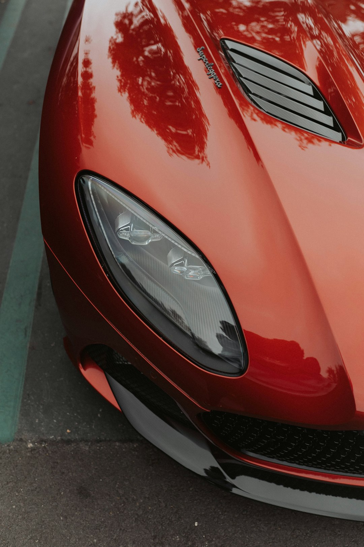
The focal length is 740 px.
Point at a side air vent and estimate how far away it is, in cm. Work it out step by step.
Pixel: (281, 90)
Opposite edges: (220, 43), (345, 139)
Size in pixels = √((345 − 220)² + (139 − 43)²) = 158 px
True size ≈ 37.1 cm
Depth = focal length × true size / size in pixels = 740 × 37.1 / 158 = 173.8 cm
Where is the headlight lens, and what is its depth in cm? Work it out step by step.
Pixel: (163, 278)
Opposite edges: (82, 177), (240, 372)
Size in pixels = √((240 − 82)² + (372 − 177)²) = 251 px
True size ≈ 52.9 cm
Depth = focal length × true size / size in pixels = 740 × 52.9 / 251 = 156.0 cm
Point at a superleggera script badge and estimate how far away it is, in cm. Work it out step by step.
Pixel: (209, 67)
Opposite edges: (198, 47), (219, 87)
Size in pixels = √((219 − 198)² + (87 − 47)²) = 45 px
True size ≈ 10.6 cm
Depth = focal length × true size / size in pixels = 740 × 10.6 / 45 = 174.3 cm
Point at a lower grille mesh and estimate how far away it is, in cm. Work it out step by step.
Pixel: (135, 382)
Opposite edges: (89, 346), (190, 425)
Size in pixels = √((190 − 89)² + (425 − 346)²) = 128 px
True size ≈ 29.6 cm
Depth = focal length × true size / size in pixels = 740 × 29.6 / 128 = 171.1 cm
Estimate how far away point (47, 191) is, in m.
1.689
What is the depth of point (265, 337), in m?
1.485
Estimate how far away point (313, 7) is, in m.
1.922
